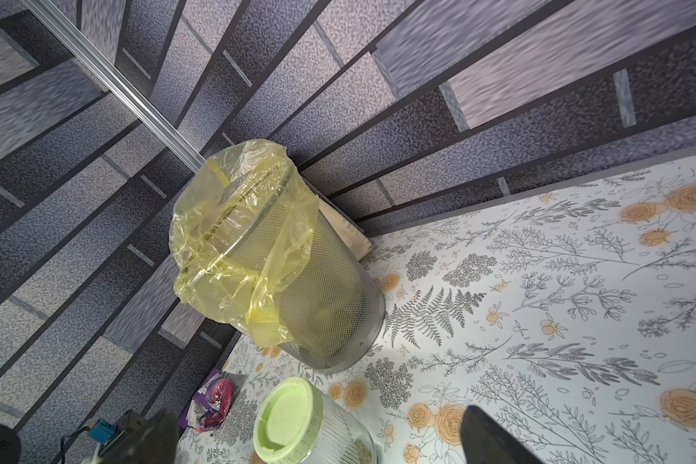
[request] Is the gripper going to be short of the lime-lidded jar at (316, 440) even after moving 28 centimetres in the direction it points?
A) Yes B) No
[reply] B
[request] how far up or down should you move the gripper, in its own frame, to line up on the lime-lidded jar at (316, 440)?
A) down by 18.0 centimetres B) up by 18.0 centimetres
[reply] A
